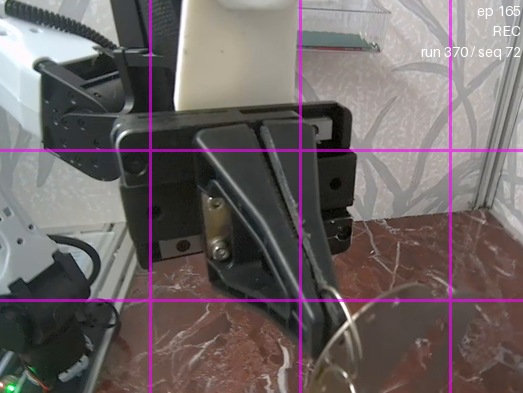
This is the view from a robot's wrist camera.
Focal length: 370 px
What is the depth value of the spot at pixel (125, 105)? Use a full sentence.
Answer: The distance between the lens and the spot at pixel (125, 105) is 234mm.
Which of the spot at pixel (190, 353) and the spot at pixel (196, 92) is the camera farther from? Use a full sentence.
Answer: Depth comparison of the spot at pixel (190, 353) and the spot at pixel (196, 92): the farther is the spot at pixel (190, 353).
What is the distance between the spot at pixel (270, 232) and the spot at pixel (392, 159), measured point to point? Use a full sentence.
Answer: The actual distance between the spot at pixel (270, 232) and the spot at pixel (392, 159) is close to 706mm.
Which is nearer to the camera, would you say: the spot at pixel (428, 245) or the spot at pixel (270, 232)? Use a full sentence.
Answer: The spot at pixel (428, 245) and the spot at pixel (270, 232) differ in depth, and the closer of them is the spot at pixel (270, 232).
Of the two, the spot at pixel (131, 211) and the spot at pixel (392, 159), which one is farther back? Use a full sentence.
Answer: Of the spot at pixel (131, 211) and the spot at pixel (392, 159), the camera is farther from the spot at pixel (392, 159).
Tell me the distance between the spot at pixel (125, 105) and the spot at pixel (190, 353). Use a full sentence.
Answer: The estimated distance from the spot at pixel (190, 353) to the spot at pixel (125, 105) is 376mm.
